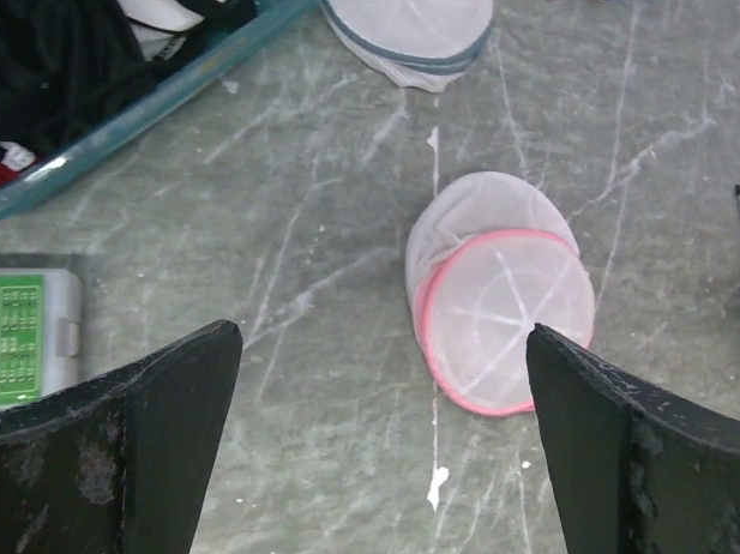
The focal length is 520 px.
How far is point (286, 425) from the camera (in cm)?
38.1
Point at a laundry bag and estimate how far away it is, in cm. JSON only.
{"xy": [498, 279], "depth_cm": 41.2}
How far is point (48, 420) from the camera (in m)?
0.077
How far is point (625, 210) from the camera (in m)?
0.533
